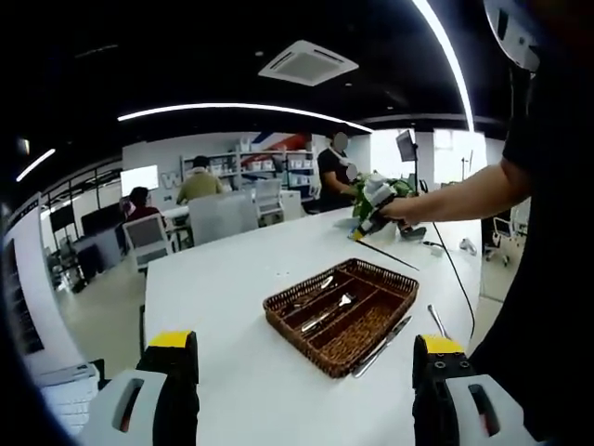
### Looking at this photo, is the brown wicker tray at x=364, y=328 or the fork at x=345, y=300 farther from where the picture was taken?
the fork

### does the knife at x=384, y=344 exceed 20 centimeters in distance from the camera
yes

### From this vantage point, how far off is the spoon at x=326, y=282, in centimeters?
57.3 centimeters

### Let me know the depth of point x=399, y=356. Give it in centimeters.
31.9 centimeters

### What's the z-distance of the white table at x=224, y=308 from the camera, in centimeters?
49.5 centimeters

